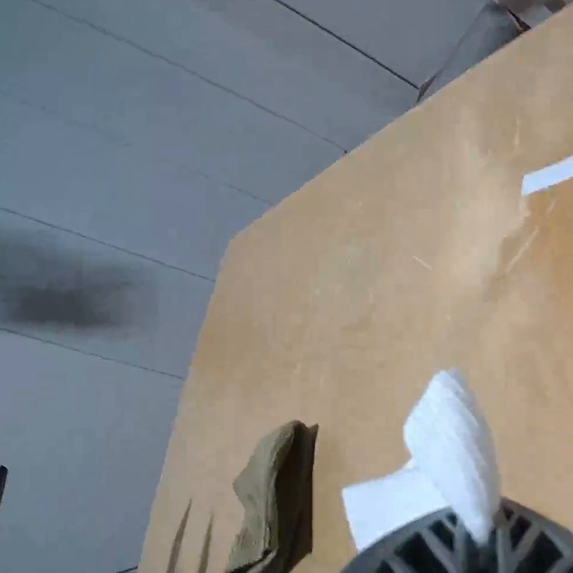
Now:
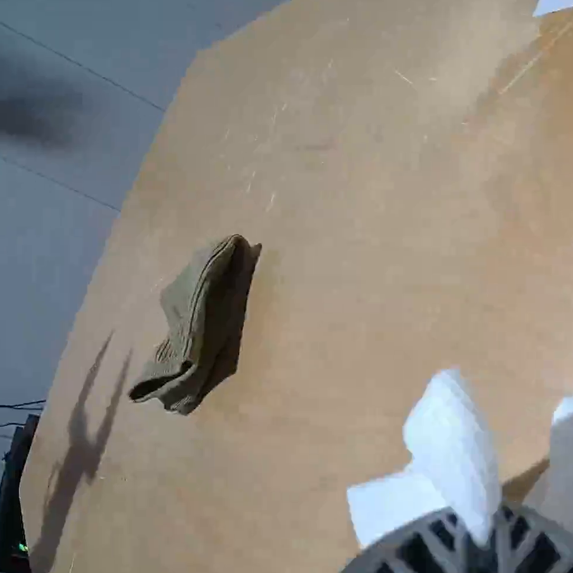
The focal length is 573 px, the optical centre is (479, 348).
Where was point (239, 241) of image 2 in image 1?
[298, 426]
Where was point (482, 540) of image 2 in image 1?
on the gripper
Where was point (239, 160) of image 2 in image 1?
[287, 343]
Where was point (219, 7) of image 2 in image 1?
[245, 176]
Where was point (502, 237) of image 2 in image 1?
[530, 409]
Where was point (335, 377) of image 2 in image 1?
hidden
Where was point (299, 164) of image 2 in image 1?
[341, 346]
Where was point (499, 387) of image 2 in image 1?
hidden
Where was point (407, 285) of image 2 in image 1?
hidden
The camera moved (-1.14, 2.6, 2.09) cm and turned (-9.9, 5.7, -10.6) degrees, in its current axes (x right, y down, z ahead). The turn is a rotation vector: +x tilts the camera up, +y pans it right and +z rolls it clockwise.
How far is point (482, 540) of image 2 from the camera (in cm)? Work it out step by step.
In image 1: it moves with the camera, so can't triangulate
Depth ~ 10.9 cm
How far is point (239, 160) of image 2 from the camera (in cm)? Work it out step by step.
In image 1: (287, 343)
Lens distortion: too large to triangulate
Depth ~ 41.6 cm
